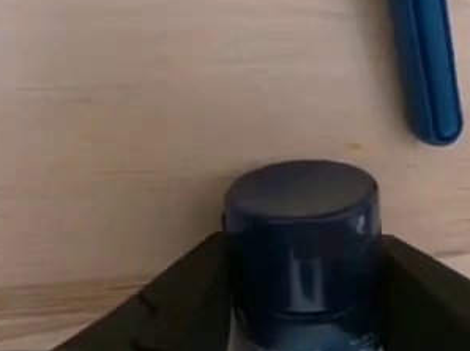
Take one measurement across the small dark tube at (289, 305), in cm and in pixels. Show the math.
Actual span ~ 2.6 cm
Edge pixels: (233, 308), (378, 301)
Span in pixels = sqrt((378 - 233)**2 + (308 - 301)**2) = 145 px
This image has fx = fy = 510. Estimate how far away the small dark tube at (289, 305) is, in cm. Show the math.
Depth = focal length * actual span / span in pixels = 510 * 2.6 / 145 = 9.1 cm
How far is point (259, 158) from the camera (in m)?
0.11
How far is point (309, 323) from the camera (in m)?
0.09
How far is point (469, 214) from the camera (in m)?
0.13
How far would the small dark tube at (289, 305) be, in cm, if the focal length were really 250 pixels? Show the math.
Depth = focal length * actual span / span in pixels = 250 * 2.6 / 145 = 4.5 cm
